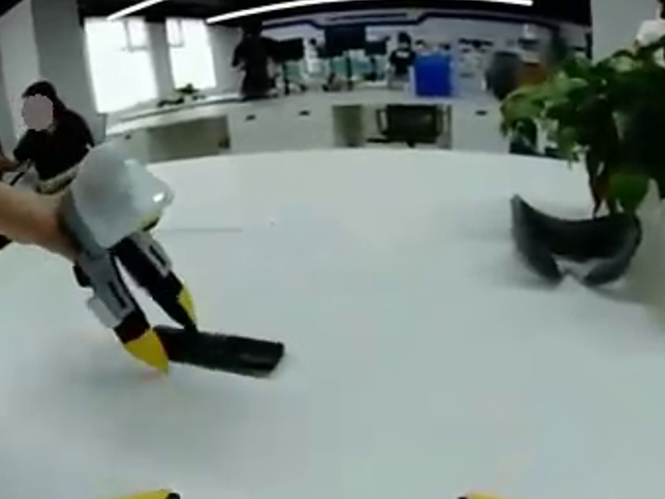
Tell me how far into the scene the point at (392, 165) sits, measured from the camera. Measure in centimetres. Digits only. 95.9
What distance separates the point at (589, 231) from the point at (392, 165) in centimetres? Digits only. 56.6
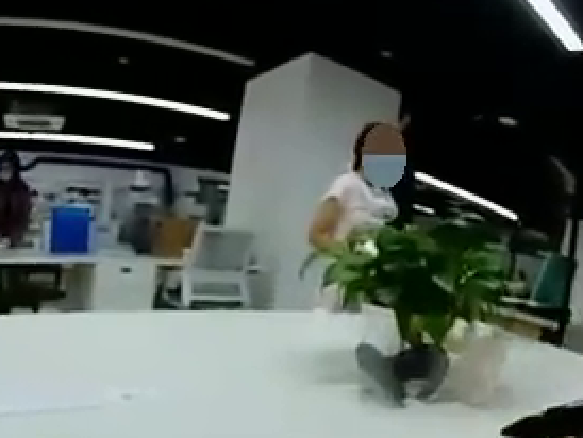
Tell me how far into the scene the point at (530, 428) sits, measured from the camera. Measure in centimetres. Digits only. 27.9
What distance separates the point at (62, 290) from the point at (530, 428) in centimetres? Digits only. 317.4
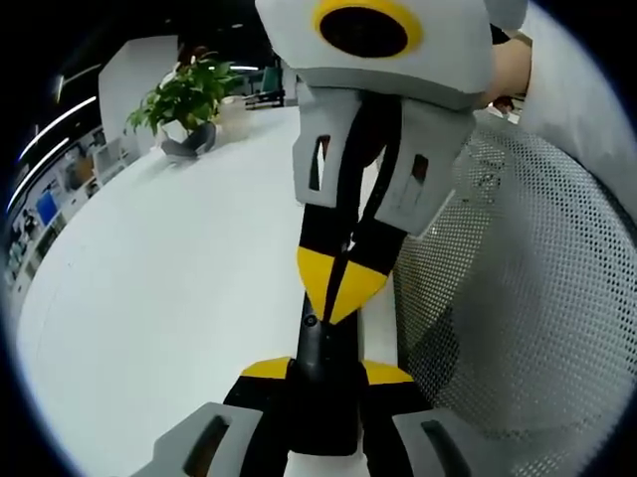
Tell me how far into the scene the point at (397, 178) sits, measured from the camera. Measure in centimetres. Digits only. 8.8
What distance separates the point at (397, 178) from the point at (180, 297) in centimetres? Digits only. 20.1
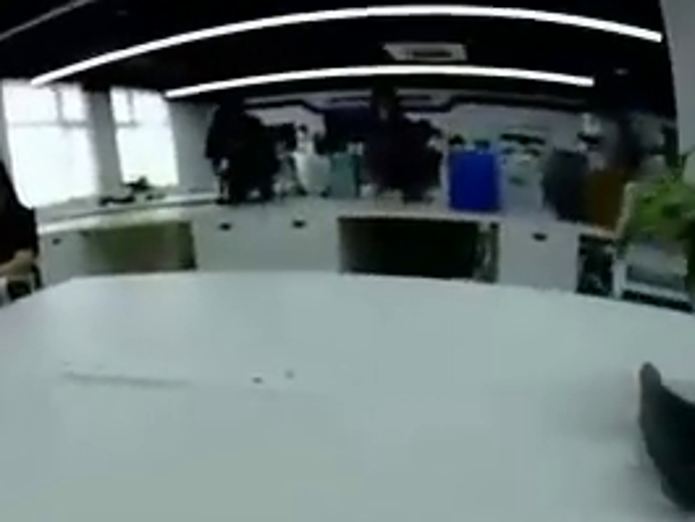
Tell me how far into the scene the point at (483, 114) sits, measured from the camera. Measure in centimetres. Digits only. 519.7
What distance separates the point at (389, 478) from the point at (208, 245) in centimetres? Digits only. 244.2
